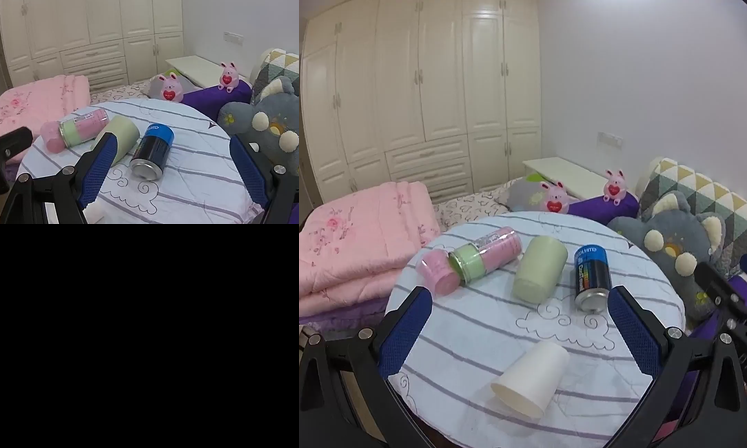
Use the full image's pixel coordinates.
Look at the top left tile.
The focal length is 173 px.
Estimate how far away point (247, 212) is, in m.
0.239
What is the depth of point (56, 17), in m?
1.494
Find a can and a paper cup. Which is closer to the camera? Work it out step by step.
Can: at (152, 156), depth ~ 28.7 cm
Paper cup: at (94, 216), depth ~ 21.6 cm
Comparison: 21.6 < 28.7
Closer: paper cup
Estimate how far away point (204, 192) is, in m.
0.265
